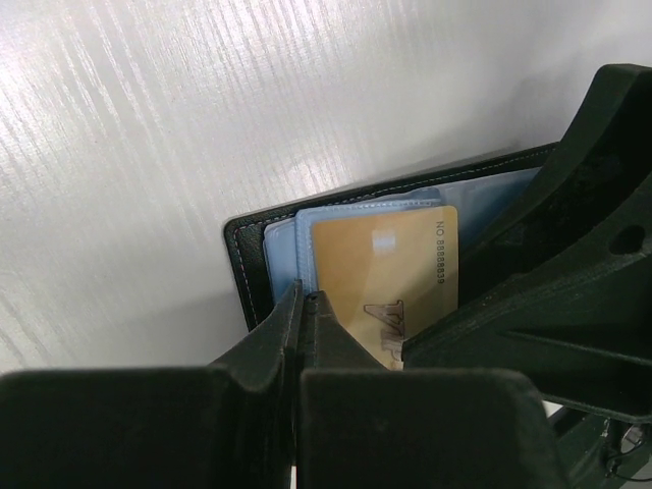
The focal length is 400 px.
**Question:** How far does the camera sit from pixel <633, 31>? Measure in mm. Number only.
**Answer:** 198

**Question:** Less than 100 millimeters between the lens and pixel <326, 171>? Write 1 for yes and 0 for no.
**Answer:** 0

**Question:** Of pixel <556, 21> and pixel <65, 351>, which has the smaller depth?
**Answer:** pixel <65, 351>

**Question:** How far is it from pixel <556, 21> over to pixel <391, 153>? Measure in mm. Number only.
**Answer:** 100

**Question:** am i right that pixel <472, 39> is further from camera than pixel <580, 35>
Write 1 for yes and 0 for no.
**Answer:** 0

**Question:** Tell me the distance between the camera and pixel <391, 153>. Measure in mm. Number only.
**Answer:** 157

